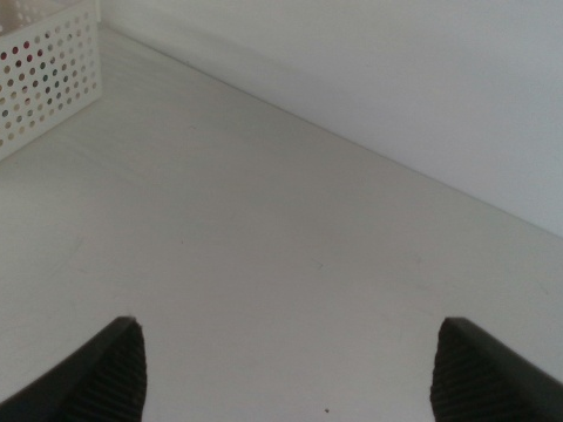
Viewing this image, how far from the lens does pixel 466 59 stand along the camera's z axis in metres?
0.56

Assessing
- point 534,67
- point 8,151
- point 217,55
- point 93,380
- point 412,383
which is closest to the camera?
point 93,380

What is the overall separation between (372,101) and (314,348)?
0.33 metres

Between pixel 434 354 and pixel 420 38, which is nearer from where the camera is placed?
pixel 434 354

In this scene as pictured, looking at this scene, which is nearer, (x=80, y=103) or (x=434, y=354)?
(x=434, y=354)

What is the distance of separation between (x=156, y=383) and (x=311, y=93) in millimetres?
427

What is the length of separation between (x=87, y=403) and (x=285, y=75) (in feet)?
2.19

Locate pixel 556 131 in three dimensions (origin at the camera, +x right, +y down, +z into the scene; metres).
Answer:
(0.280, -0.081, 0.553)

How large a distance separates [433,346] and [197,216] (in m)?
0.28

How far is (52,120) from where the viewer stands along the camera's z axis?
0.66 meters

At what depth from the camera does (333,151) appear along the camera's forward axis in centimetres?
70.2

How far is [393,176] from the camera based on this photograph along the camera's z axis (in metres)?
0.68

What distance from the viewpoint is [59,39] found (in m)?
0.60

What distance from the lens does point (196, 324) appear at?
48.8cm

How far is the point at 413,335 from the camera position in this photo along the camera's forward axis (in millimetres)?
502

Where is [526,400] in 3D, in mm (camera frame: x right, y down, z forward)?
(37, 29, 82)

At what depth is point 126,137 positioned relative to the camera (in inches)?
26.85
